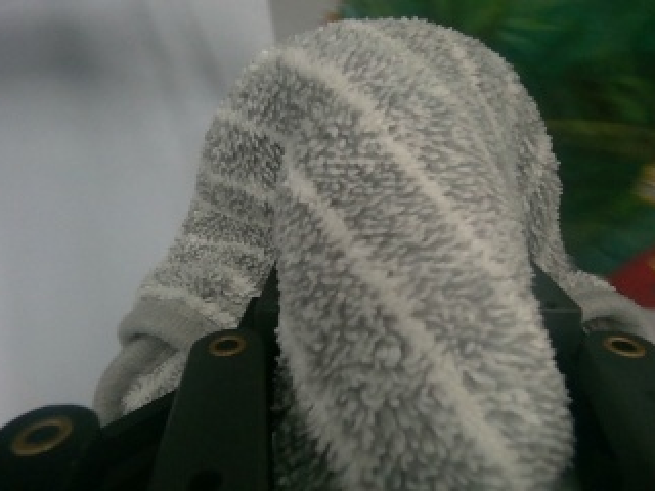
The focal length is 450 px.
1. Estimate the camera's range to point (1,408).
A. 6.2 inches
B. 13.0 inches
A
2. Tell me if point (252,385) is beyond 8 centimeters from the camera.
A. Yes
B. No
B
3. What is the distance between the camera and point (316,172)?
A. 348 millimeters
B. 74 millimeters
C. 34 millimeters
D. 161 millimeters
B
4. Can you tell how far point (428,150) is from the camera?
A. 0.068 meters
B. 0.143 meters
A
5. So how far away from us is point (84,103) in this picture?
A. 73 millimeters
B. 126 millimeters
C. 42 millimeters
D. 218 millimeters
D
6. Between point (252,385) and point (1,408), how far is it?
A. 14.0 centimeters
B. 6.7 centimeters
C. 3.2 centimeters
A
